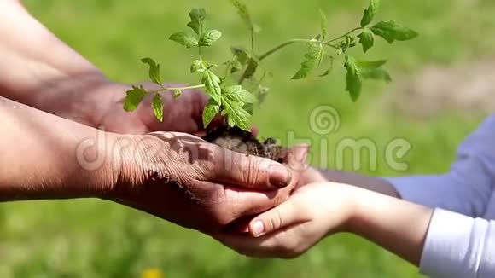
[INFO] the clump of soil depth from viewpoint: 45.1 in.
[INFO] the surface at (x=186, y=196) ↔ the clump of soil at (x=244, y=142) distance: 3.1 in.
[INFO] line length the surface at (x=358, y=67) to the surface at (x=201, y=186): 6.6 in.
